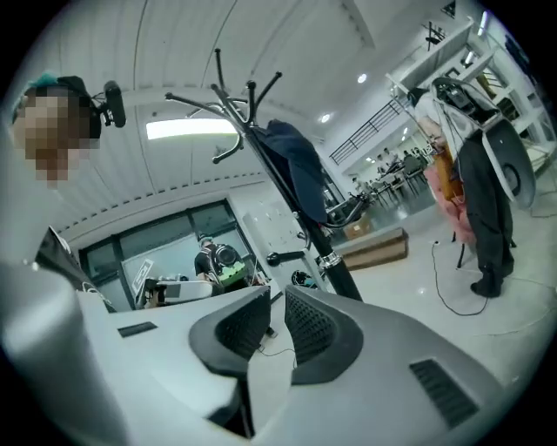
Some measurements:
The depth at the surface at x=255, y=196 is eleven feet.
Measured from the camera, the surface at x=251, y=178 is eleven feet away.
The distance of the umbrella at x=299, y=173 from the surface at x=251, y=178 is about eleven feet.
The distance from the camera to the surface at x=184, y=150 is five feet.
Of the surface at x=280, y=162 and the umbrella at x=299, y=173, the one sitting further away is the surface at x=280, y=162.
From where the picture was taken, the surface at x=255, y=185 is about eleven feet away.
The range from the camera to the surface at x=168, y=141 is four feet.
